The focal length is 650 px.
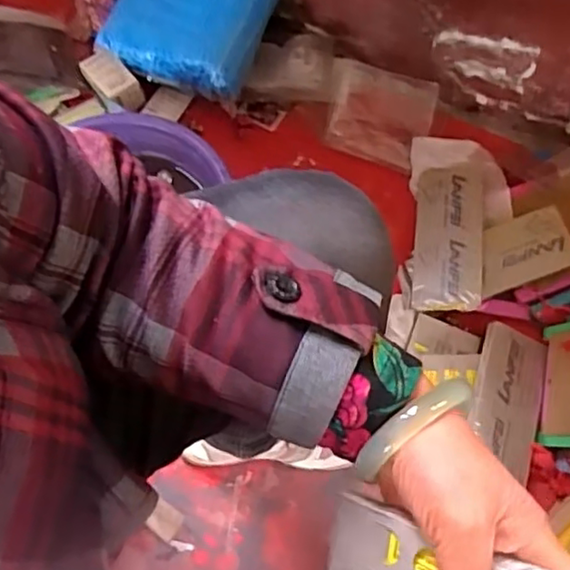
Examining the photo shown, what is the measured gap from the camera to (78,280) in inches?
12.81

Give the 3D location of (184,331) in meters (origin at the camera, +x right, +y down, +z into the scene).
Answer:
(-0.051, 0.024, 0.337)

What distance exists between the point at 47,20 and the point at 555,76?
0.786 meters

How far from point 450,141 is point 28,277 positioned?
73.2 centimetres

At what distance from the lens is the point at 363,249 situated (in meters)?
0.407

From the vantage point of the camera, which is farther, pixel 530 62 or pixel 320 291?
pixel 530 62

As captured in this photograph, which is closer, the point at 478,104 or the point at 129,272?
the point at 129,272

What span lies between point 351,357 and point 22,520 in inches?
6.44

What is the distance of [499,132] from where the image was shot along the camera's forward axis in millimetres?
987

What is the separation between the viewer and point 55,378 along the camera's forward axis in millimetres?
299

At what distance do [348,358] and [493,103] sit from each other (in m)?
0.745

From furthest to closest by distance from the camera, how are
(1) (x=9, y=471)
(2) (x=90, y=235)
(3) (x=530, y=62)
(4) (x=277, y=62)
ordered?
(4) (x=277, y=62) → (3) (x=530, y=62) → (2) (x=90, y=235) → (1) (x=9, y=471)

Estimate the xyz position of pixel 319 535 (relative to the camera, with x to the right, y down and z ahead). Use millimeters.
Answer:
(41, 300, 760)

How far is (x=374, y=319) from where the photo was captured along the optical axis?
33.7 centimetres

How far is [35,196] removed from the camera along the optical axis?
0.956ft

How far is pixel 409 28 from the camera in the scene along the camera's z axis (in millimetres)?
913

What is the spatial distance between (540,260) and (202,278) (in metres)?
0.614

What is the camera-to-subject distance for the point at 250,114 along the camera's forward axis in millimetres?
1006

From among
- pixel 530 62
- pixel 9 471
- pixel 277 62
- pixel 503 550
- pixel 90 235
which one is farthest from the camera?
pixel 277 62

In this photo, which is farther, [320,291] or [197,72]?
[197,72]

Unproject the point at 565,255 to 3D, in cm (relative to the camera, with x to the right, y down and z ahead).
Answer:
(35.8, -3.7, 81.5)

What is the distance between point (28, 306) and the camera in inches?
12.16

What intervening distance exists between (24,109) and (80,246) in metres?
0.067
